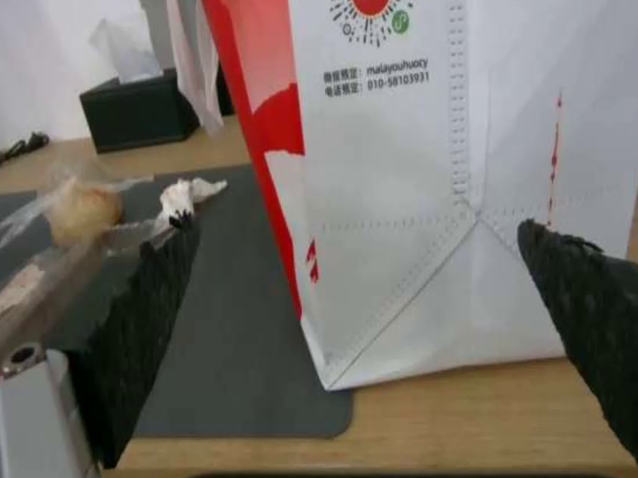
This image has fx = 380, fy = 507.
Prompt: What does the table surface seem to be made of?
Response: It seems to be made of light brown wood or a wood-look material.

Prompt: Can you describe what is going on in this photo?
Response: A robot gripper with dark, rough-looking fingers is reaching toward a red and white bag standing on a wooden table. A dark grey mat lies partly under the bag, with clear plastic wrapping and a crumpled white tissue on the left. A black tissue box sits in the background.

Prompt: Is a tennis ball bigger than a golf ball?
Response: Yes, a tennis ball is bigger than a golf ball.

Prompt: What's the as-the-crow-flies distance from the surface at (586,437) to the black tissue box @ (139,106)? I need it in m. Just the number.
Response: 0.791

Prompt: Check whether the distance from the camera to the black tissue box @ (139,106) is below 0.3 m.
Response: no

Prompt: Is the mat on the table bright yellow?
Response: No, it's dark grey.

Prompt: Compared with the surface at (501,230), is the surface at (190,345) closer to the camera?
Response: no

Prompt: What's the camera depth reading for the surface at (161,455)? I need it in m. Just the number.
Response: 0.259

